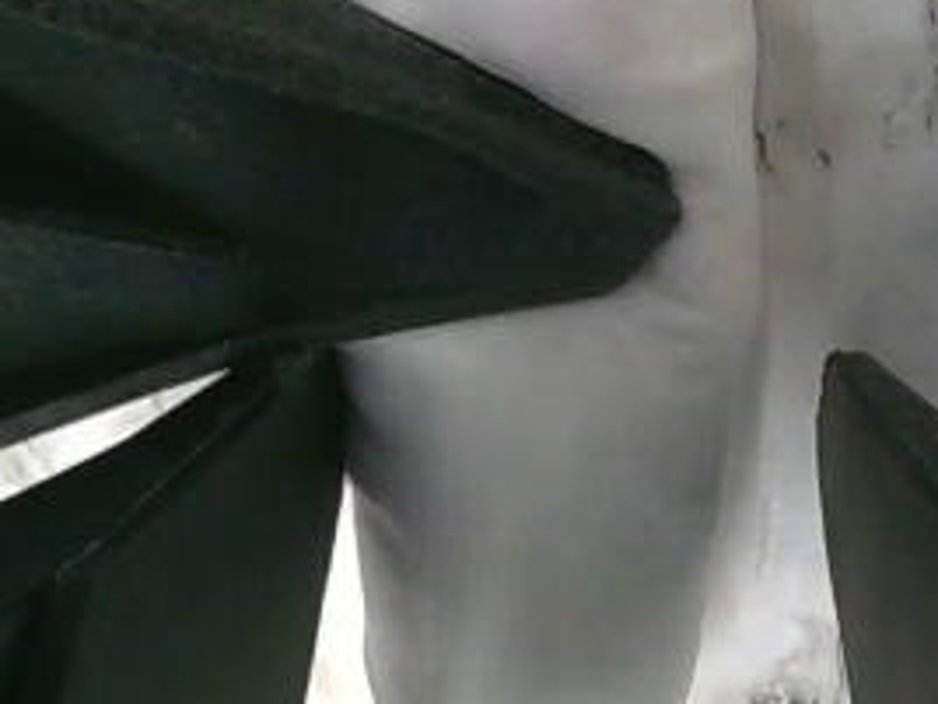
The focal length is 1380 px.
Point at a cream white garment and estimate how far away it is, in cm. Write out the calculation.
Location: (540, 460)
Edge pixels: (348, 380), (747, 380)
Apparent size = 747 - 348 = 399 px
Physical size ≈ 4.1 cm
Distance from the camera = focal length * physical size / apparent size = 1380 * 4.1 / 399 = 14.2 cm
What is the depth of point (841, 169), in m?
0.143
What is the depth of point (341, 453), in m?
0.145
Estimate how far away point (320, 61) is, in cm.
10.9
